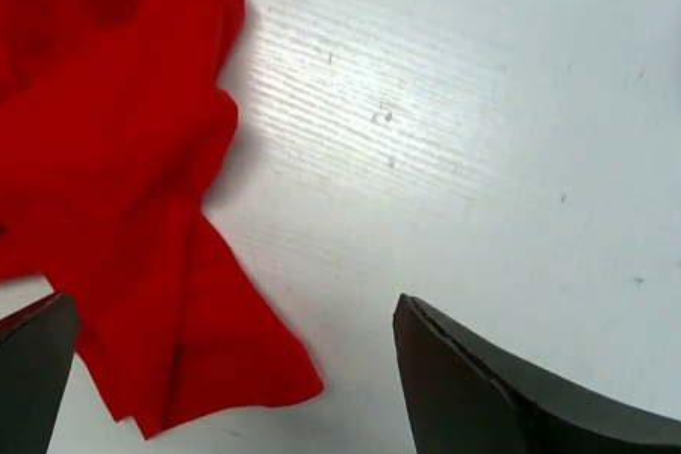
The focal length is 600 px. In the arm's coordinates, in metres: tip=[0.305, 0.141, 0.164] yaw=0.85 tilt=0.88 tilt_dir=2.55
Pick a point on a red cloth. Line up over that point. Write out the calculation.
Red cloth: pixel (5, 41)
Where the gripper would land: (292, 271)
Error right in the image ≈ -0.149 m
Error up in the image ≈ 0.118 m
Image right, in the arm's axes = (cos(yaw), sin(yaw)) = (cos(0.85), sin(0.85)) = (0.660, 0.751)
Image up, in the arm's axes = (-sin(yaw), cos(yaw)) = (-0.751, 0.660)
Move = error right × image right + error up × image up = -0.149 × (0.660, 0.751) + 0.118 × (-0.751, 0.660) = (-0.187, -0.034) m
New position = tip + move = (0.305, 0.141) + (-0.187, -0.034) = (0.118, 0.107) m
Distance to move = √((-0.187)² + (-0.034)²) = 0.190 m
Already lined up (within 0.02 m)? 0.190 ≥ 0.02, so no
